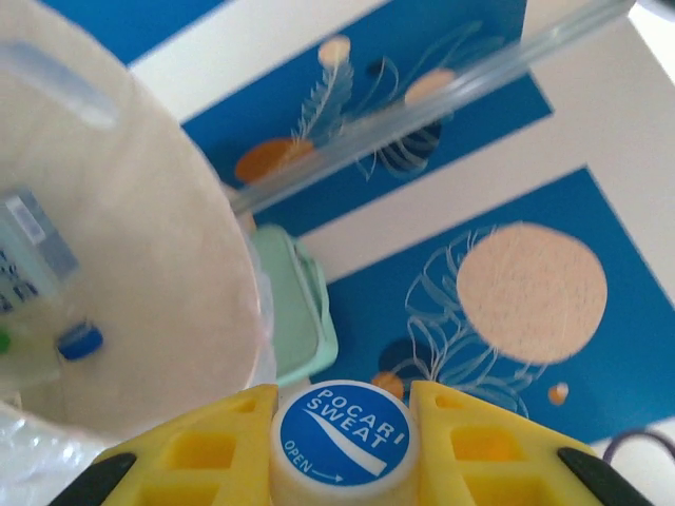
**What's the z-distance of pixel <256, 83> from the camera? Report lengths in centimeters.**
60.9 centimeters

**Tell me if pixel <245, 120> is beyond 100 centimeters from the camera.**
no

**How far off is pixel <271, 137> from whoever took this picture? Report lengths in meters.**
0.743 meters

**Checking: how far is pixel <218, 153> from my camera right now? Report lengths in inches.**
28.6 inches

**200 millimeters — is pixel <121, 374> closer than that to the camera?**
no

